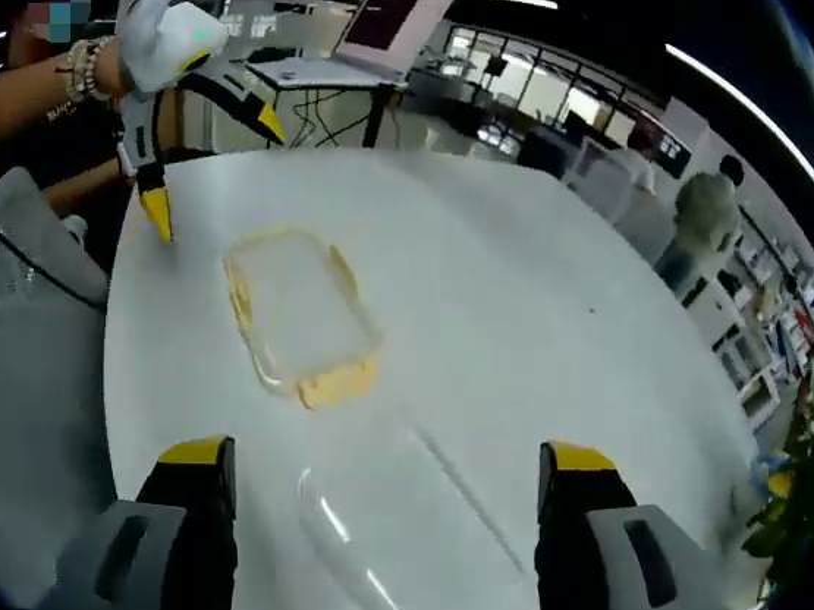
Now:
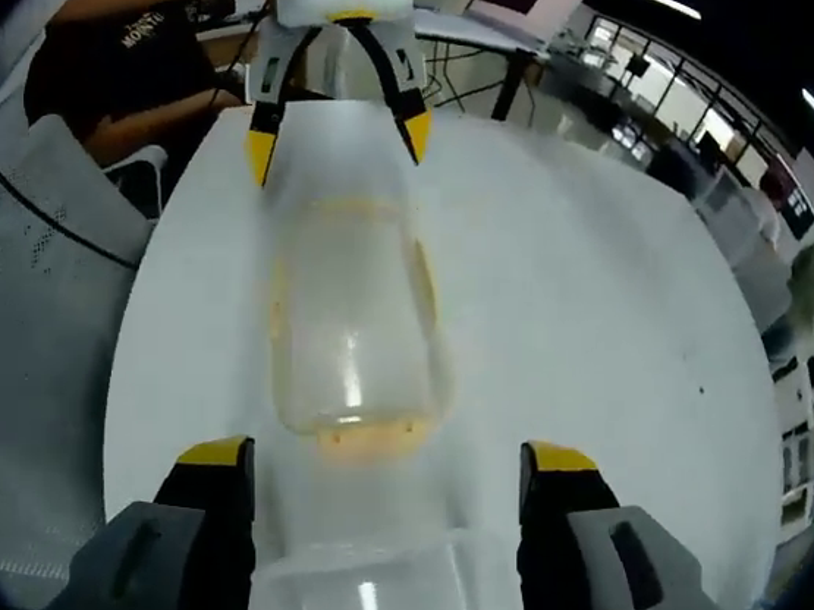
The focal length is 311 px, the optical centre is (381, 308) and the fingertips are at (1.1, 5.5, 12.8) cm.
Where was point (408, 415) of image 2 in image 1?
[360, 360]
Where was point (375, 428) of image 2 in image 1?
[339, 372]
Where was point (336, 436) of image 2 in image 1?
[314, 383]
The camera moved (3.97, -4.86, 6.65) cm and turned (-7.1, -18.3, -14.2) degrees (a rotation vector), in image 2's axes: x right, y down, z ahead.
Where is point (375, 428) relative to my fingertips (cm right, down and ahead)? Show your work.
In image 1: (339, 372)
Lens distortion: small
With the camera's turn undone = (339, 372) rotated by (7.1, 18.3, 14.2) degrees = (429, 333)
Disparity in y = 333 − 428 = -95 px
Pixels from centre = 333 − 308 = 25 px
Depth = (focal length × move down − pixels from centre × move ahead) / disparity = (311 × (-4.86) − 25 × 6.65) / (-95) = (-1511.46 − 166.25) / (-95) = -1677.71 / (-95) = 17.7 cm
Right of the camera ≈ -0.4 cm
Down from the camera ≈ 7.2 cm
From the fingertips = (right, down, depth) − fingertips = (-0.4, 7.2, 17.7) − (1.1, 5.5, 12.8) = (-1.5, 1.7, 4.9) cm
Between the fingers? no
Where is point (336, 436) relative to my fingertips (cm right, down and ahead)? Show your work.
In image 1: (314, 383)
Lens distortion: small
With the camera's turn undone = (314, 383) rotated by (7.1, 18.3, 14.2) degrees = (403, 336)
Disparity in y = 336 − 436 = -100 px
Pixels from centre = 336 − 308 = 28 px
Depth = (focal length × move down − pixels from centre × move ahead) / disparity = (311 × (-4.86) − 28 × 6.65) / (-100) = (-1511.46 − 186.2) / (-100) = -1697.66 / (-100) = 17.0 cm
Right of the camera ≈ -2.6 cm
Down from the camera ≈ 7.5 cm
From the fingertips = (right, down, depth) − fingertips = (-2.6, 7.5, 17.0) − (1.1, 5.5, 12.8) = (-3.7, 2.0, 4.2) cm
Between the fingers? no
